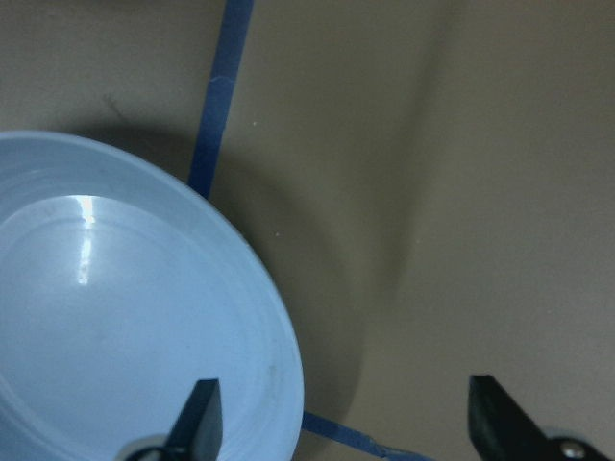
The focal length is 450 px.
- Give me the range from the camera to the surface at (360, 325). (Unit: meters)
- About 0.19 meters.
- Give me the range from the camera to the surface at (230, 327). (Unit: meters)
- About 0.19 meters.
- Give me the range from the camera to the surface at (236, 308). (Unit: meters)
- About 0.18 meters.
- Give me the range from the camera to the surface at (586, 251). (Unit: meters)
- About 0.16 meters.
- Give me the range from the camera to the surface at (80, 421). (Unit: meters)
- About 0.22 meters.
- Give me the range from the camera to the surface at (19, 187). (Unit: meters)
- About 0.18 meters.
